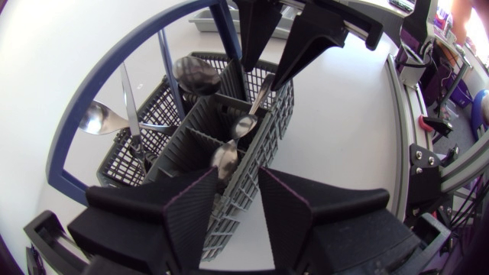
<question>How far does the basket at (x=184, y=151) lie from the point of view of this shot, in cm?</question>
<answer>17.8 cm</answer>
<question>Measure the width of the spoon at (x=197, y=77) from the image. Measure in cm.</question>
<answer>3.0 cm</answer>
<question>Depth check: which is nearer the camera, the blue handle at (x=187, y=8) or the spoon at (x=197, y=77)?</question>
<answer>the blue handle</answer>
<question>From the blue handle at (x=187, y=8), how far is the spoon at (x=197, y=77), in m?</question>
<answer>0.059 m</answer>
